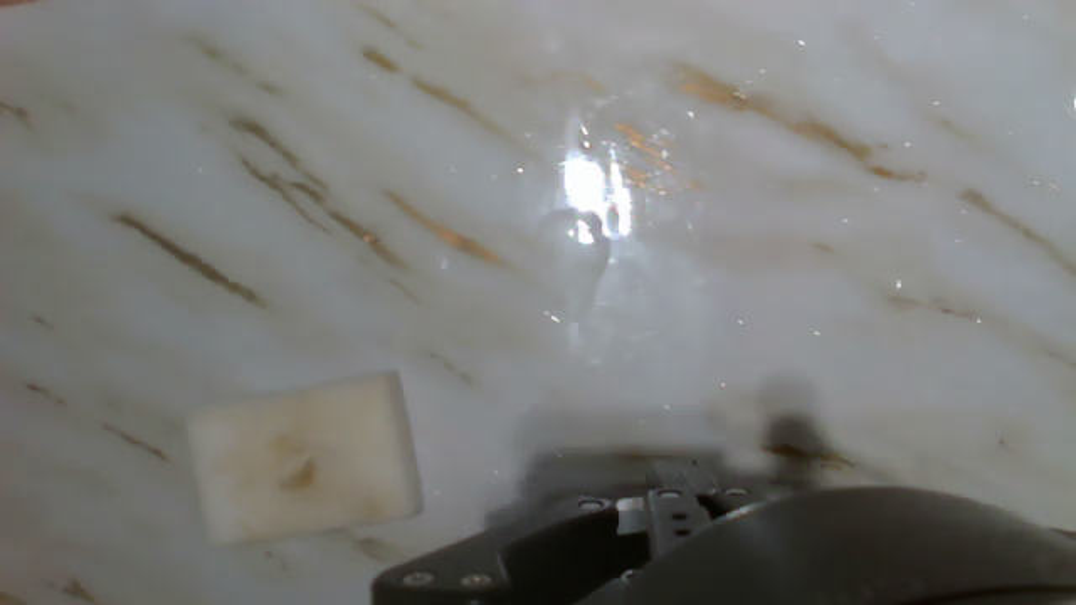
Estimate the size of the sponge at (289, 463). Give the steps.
Physical span ≈ 10.1 cm
Edges: (198, 480), (411, 442)
Span in the image = sqrt((411 - 198)^2 + (480 - 442)^2) = 216 px
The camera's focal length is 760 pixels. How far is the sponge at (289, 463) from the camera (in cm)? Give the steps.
Depth = focal length * physical span / span in the image = 760 * 10.1 / 216 = 35.5 cm
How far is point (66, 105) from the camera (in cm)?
39.4
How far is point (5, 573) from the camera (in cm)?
39.1
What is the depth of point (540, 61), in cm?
38.6
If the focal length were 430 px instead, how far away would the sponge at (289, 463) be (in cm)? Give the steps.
Depth = focal length * physical span / span in the image = 430 * 10.1 / 216 = 20.1 cm
